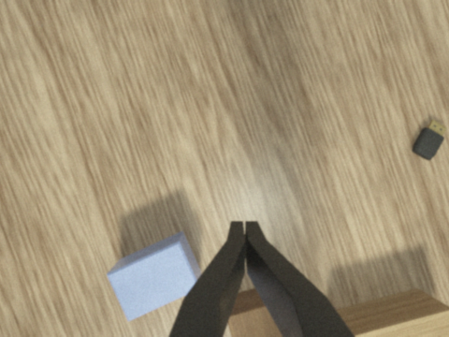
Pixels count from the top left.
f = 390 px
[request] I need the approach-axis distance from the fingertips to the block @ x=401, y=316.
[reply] The block @ x=401, y=316 is 4.2 inches ahead.
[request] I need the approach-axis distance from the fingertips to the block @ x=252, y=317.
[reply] The block @ x=252, y=317 is 3.9 inches ahead.
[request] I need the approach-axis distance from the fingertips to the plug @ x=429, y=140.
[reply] The plug @ x=429, y=140 is 7.0 inches ahead.
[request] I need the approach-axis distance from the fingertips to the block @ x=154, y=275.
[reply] The block @ x=154, y=275 is 4.1 inches ahead.
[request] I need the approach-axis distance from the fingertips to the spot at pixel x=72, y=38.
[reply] The spot at pixel x=72, y=38 is 7.9 inches ahead.
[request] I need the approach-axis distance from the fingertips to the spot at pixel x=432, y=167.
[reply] The spot at pixel x=432, y=167 is 7.1 inches ahead.
